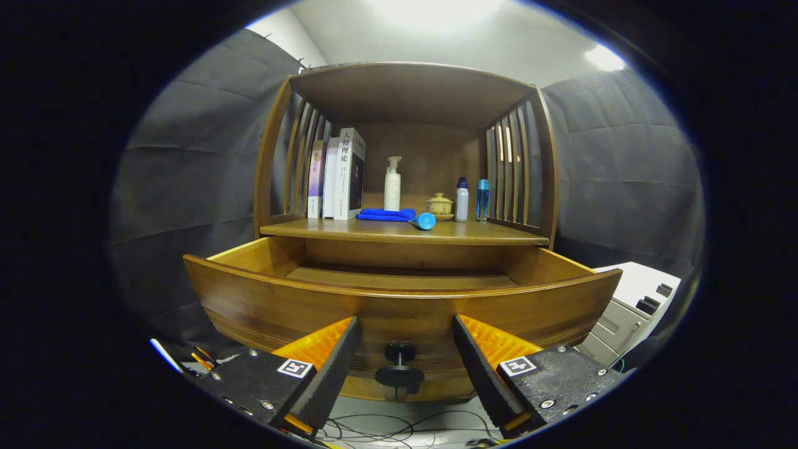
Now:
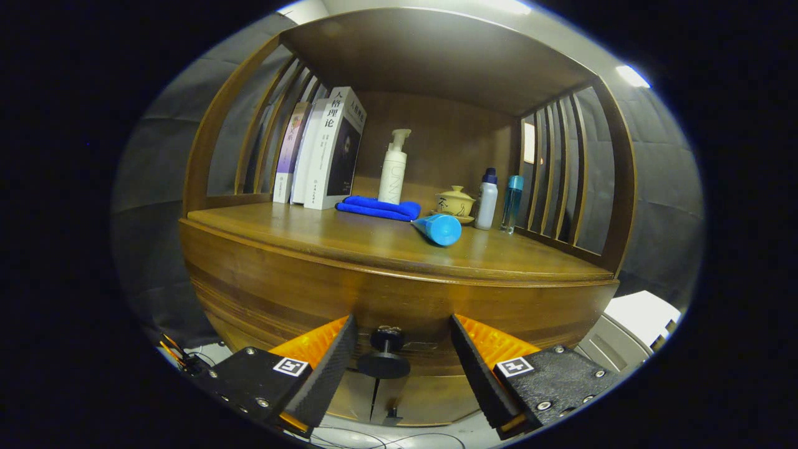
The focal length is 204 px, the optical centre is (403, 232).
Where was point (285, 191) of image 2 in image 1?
[317, 209]
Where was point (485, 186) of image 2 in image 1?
[459, 190]
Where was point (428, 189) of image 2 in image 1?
[419, 197]
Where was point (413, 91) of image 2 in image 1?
[397, 121]
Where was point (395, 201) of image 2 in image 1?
[396, 209]
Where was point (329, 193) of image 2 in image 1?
[350, 208]
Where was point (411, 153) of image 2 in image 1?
[403, 172]
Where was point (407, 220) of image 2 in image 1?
[406, 220]
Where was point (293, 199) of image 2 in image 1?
[324, 215]
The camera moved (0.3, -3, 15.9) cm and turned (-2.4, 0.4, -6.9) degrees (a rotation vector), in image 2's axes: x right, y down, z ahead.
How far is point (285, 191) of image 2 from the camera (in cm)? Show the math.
In image 1: (317, 209)
Lens distortion: too large to triangulate
Depth by eye ~ 32.2 cm
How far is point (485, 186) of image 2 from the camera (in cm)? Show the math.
In image 1: (459, 190)
Lens distortion: too large to triangulate
Depth by eye ~ 36.4 cm
